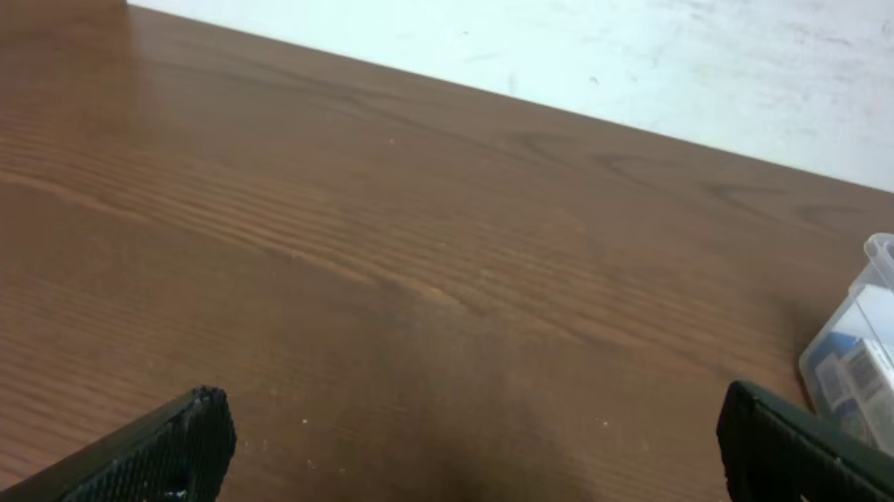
Is the container at x=880, y=363 rightward of where the gripper currently is? True or false?
true
Depth estimate for the container at x=880, y=363, please.
10.7in, roughly.
